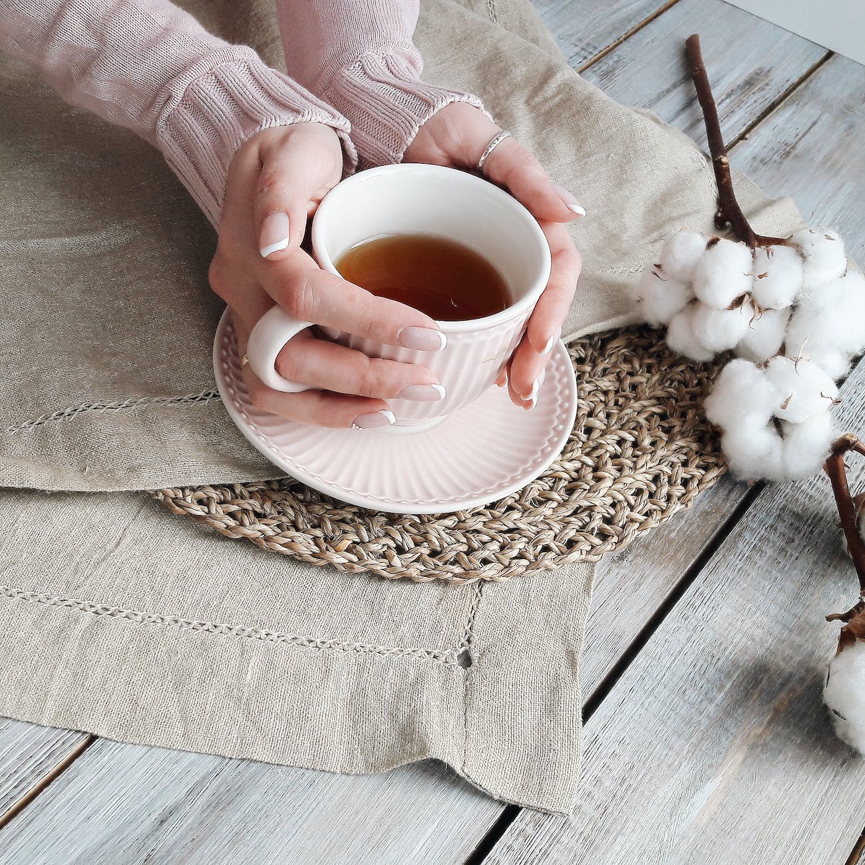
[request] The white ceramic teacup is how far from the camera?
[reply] 0.563 m
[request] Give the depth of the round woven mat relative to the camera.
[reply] 0.578 m
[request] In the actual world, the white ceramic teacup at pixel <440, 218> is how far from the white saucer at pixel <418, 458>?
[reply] 0.106 m
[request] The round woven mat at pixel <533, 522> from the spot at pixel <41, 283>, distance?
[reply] 0.261 m
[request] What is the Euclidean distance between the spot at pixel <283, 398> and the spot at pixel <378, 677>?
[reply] 0.124 m
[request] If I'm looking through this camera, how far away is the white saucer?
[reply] 0.564 m
